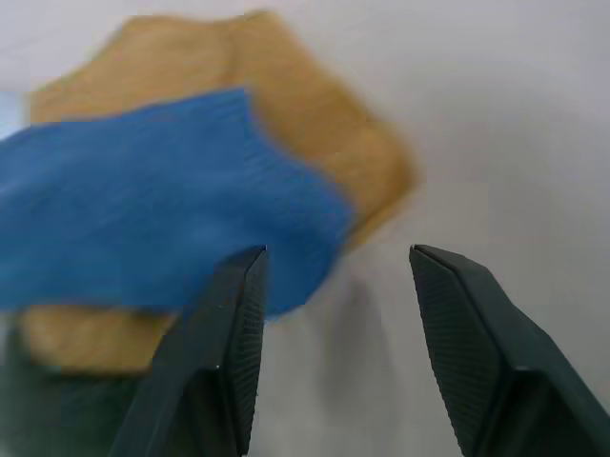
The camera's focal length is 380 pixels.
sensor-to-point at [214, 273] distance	0.079m
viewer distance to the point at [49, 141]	0.141m
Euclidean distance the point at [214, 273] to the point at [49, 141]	0.109m
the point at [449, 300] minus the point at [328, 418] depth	-0.028m
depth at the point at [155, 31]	0.182m
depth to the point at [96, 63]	0.173m
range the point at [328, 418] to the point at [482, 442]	0.050m
